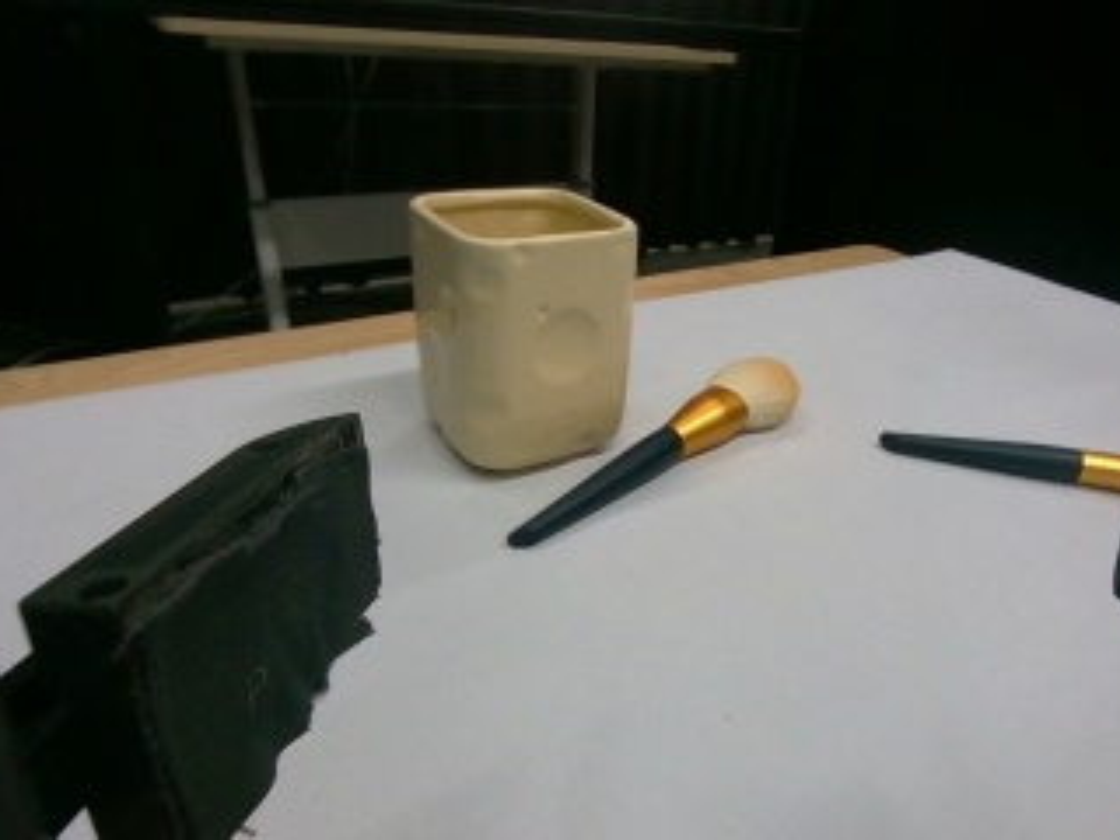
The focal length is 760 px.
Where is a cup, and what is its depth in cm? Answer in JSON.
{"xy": [523, 253], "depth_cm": 29.6}
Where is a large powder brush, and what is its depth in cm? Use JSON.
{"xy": [743, 404], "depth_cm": 38.9}
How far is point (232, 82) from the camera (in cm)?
140.9
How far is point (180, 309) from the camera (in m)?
1.883
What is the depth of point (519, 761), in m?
0.219
